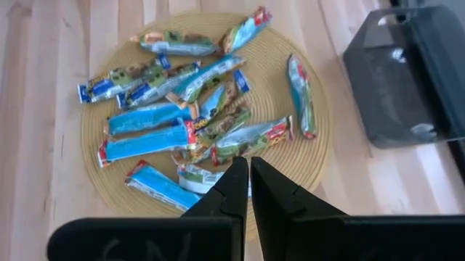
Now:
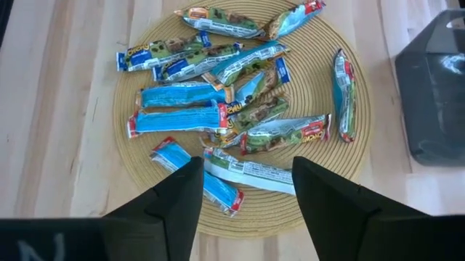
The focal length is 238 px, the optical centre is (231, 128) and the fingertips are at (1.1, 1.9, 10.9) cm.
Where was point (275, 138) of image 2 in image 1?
[242, 146]
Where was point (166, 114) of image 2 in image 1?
[134, 138]
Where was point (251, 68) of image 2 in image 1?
[212, 83]
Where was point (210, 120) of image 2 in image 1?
[178, 138]
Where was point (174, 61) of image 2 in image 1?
[136, 86]
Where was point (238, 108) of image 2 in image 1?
[204, 122]
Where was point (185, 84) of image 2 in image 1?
[150, 107]
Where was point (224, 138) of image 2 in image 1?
[194, 153]
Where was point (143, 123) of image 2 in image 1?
[113, 151]
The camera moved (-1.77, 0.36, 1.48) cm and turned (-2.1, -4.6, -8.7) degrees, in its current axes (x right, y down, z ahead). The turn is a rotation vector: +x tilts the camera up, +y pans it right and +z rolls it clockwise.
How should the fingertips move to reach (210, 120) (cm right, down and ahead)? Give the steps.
In image 1: (178, 138)
Lens distortion: small
Without the rotation = (178, 138) rotated by (2.1, 4.6, 8.7) degrees = (197, 123)
Shift in x = 197 − 210 = -13 px
Pixels from centre = 197 − 231 = -34 px
Depth = (focal length × move right − pixels from centre × move ahead) ÷ shift = (238 × (-1.77) − (-34) × 1.48) ÷ (-13) = (-421.26 − (-50.32)) ÷ (-13) = -370.94 ÷ (-13) = 28.5 cm
Right of the camera = (x − centre x) × depth ÷ focal length = (210 − 231) × 28.5 ÷ 238 = -2.5 cm
Down from the camera = (y − centre y) × depth ÷ focal length = (120 − 128) × 28.5 ÷ 238 = -1.0 cm
From the fingertips = (right, down, depth) − fingertips = (-2.5, -1.0, 28.5) − (1.1, 1.9, 10.9) = (-3.6, -2.9, 17.6) cm
If I closed now, would that point be between the fingertips? no
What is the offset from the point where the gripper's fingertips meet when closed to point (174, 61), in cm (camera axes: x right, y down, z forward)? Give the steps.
In image 1: (136, 86)
Lens distortion: small
Without the rotation = (136, 86) rotated by (2.1, 4.6, 8.7) degrees = (165, 66)
Shift in x = 165 − 174 = -9 px, too small to triangulate
Depth by eye ≈ 32.5 cm
Right of the camera = (x − centre x) × depth ÷ focal length = (174 − 231) × 32.5 ÷ 238 = -7.8 cm
Down from the camera = (y − centre y) × depth ÷ focal length = (61 − 128) × 32.5 ÷ 238 = -9.1 cm
From the fingertips = (right, down, depth) − fingertips = (-7.8, -9.1, 32.5) − (1.1, 1.9, 10.9) = (-8.9, -11.0, 21.6) cm
If I closed now, would that point be between the fingertips? no
